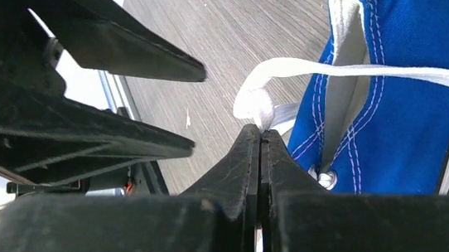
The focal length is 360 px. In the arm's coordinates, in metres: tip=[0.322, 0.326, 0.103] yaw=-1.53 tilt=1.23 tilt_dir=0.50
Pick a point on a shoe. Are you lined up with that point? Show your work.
Shoe: pixel (384, 119)
Where the gripper would land if lowered vertically: (318, 133)
Error right in the picture ≈ 0.024 m
Error up in the picture ≈ 0.006 m
Picture right, in the arm's axes = (cos(yaw), sin(yaw)) = (cos(-1.53), sin(-1.53)) = (0.041, -0.999)
Picture up, in the arm's axes = (-sin(yaw), cos(yaw)) = (0.999, 0.041)
Move = error right · picture right + error up · picture up = 0.024 · (0.041, -0.999) + 0.006 · (0.999, 0.041) = (0.007, -0.024) m
Target = tip + move = (0.322, 0.326) + (0.007, -0.024) = (0.329, 0.302) m
Length of the move = √(0.007² + (-0.024)²) = 0.025 m
Lined up (within 0.02 m)? 0.025 ≥ 0.02, so no
